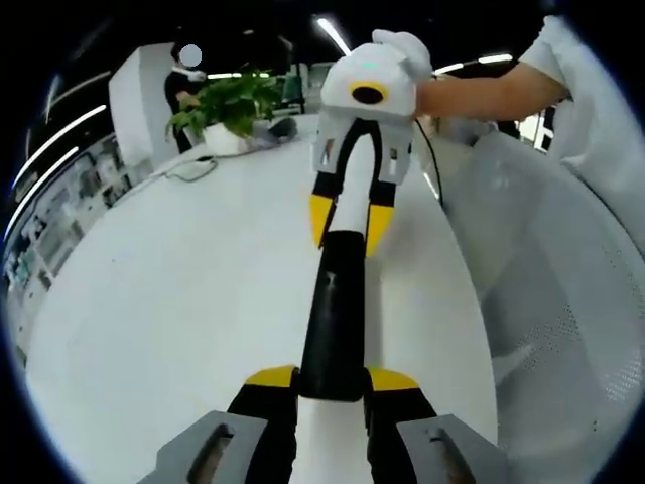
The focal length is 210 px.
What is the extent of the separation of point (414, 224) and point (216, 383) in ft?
0.960

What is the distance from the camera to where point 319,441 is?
10.9cm

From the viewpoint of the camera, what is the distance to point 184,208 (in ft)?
1.172

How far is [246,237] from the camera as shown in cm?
27.0

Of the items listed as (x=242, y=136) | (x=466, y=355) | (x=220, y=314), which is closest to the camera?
(x=466, y=355)

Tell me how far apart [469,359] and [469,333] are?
0.086 ft

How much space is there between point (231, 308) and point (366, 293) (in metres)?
0.134

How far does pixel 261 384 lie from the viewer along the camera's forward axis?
80mm

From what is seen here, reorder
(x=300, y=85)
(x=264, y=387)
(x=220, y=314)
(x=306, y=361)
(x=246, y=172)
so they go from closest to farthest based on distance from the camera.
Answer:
(x=264, y=387) < (x=306, y=361) < (x=220, y=314) < (x=246, y=172) < (x=300, y=85)

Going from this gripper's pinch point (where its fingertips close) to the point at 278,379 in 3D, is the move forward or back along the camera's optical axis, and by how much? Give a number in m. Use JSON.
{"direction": "back", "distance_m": 0.039}

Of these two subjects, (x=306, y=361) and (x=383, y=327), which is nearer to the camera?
(x=306, y=361)

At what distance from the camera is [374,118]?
0.159 m

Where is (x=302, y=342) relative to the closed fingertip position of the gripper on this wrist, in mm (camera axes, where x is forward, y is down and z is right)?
(43, 17, -22)

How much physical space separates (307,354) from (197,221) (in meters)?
0.323

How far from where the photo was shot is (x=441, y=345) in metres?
0.155

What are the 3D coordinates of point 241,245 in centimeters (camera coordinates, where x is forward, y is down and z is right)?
(25.9, -1.9, -11.9)

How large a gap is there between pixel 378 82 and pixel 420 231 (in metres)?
0.194

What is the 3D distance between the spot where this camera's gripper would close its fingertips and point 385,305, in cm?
8.3

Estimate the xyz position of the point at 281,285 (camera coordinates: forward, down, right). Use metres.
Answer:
(0.211, 0.026, -0.052)

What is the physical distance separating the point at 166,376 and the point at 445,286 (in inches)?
11.55

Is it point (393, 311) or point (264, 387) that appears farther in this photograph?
point (393, 311)

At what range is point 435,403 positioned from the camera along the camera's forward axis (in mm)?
121

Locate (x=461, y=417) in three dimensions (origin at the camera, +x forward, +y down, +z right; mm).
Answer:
(107, 120, 98)

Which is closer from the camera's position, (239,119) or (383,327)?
(383,327)

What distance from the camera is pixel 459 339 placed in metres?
0.156

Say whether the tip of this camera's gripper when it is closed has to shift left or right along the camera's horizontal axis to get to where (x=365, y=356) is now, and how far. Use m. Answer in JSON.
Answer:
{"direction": "right", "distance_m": 0.028}

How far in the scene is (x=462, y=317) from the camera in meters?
0.171
